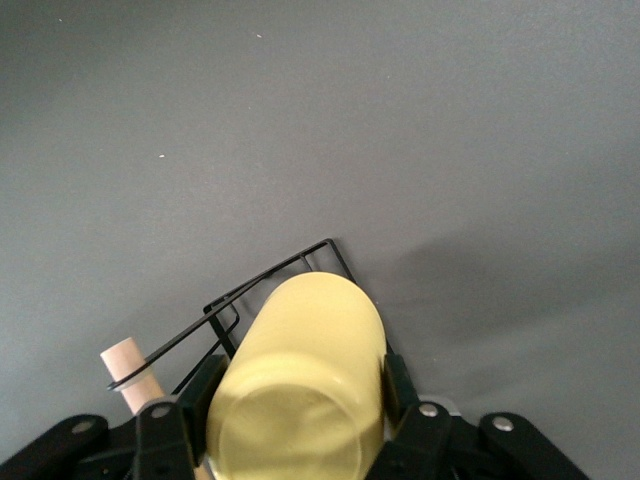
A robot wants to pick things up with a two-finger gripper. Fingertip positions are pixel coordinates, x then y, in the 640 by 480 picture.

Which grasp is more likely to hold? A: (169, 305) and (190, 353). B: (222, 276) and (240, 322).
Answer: B

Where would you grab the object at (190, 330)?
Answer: [[227, 282], [244, 310]]

